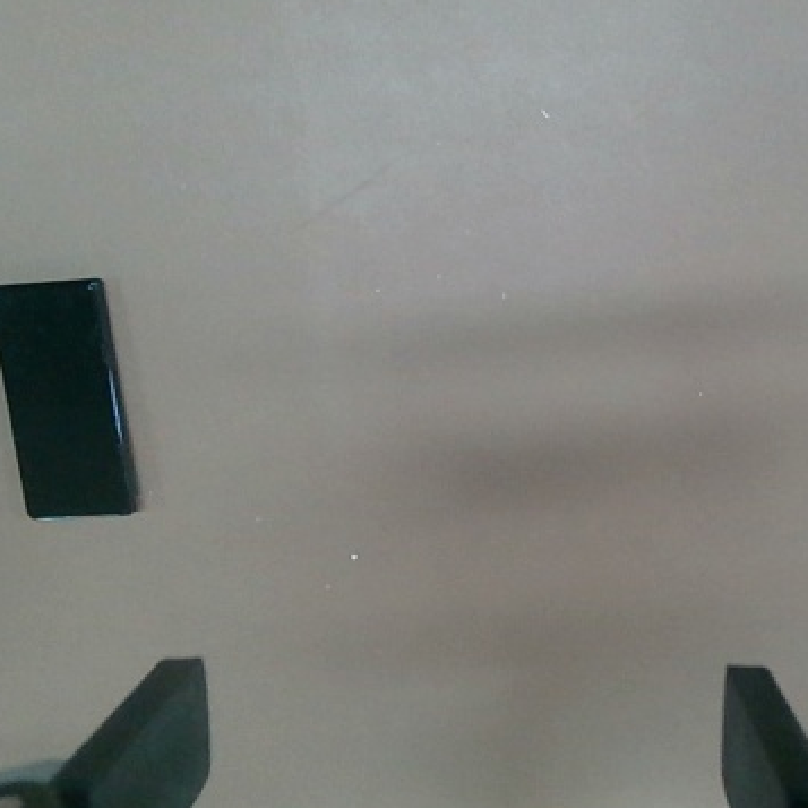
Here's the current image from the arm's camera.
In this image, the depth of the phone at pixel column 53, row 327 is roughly 55.5 centimeters.
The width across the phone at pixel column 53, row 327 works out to 7.3 centimeters.
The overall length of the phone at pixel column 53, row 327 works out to 15.4 centimeters.
